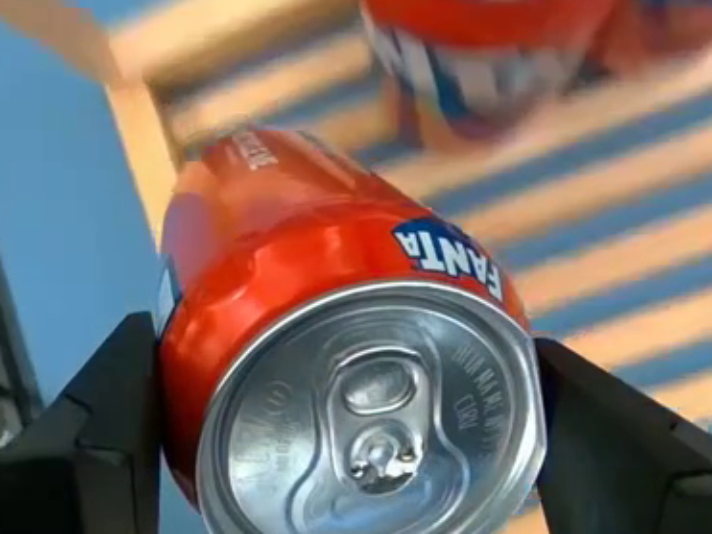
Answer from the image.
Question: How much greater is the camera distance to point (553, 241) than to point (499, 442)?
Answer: About 13.9 cm

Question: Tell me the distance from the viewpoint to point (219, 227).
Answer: About 10.0 cm

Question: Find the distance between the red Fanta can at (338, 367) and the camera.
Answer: About 8.3 cm

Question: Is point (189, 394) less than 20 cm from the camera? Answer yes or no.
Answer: Yes

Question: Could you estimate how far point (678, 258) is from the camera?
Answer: About 22.3 cm

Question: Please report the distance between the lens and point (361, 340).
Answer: About 8.2 cm

